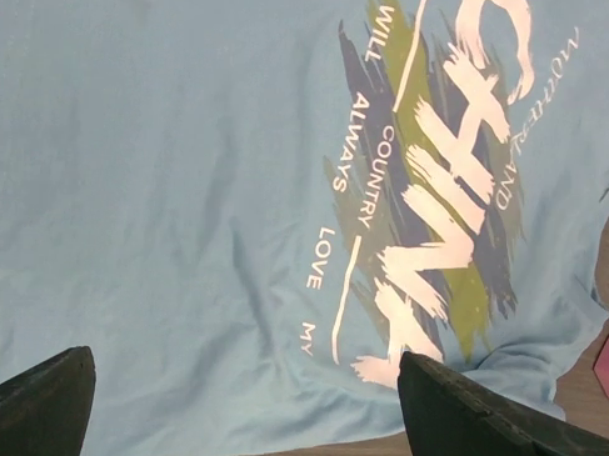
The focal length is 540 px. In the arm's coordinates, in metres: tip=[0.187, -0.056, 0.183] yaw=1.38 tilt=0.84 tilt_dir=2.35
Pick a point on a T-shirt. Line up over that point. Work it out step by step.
T-shirt: at (295, 179)
Going straight down, the gripper lands at: (77, 268)
Offset right in the picture ≈ 0.142 m
Offset up in the picture ≈ 0.047 m
Picture right, in the arm's axes = (cos(yaw), sin(yaw)) = (cos(1.38), sin(1.38)) = (0.190, 0.982)
Picture up, in the arm's axes = (-sin(yaw), cos(yaw)) = (-0.982, 0.190)
Move = offset right × picture right + offset up × picture up = 0.142 × (0.190, 0.982) + 0.047 × (-0.982, 0.190) = (-0.019, 0.148) m
New position = tip + move = (0.187, -0.056) + (-0.019, 0.148) = (0.168, 0.092) m
Length of the move = √((-0.019)² + 0.148²) = 0.149 m
Lined up to begin with (within 0.02 m)? 0.149 ≥ 0.02, so no
